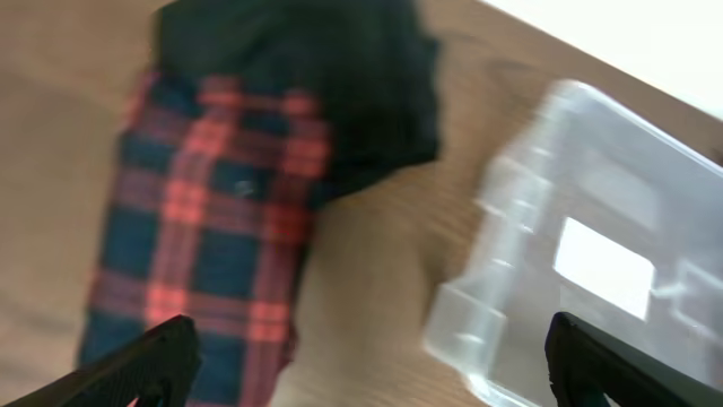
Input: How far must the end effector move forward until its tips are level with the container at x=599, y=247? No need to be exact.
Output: 30 centimetres
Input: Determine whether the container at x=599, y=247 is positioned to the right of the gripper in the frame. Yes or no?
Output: yes
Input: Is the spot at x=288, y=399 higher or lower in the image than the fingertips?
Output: lower
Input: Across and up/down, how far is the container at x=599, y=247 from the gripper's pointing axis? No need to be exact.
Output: right by 28 centimetres; down by 16 centimetres
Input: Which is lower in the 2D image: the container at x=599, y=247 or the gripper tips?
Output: the gripper tips
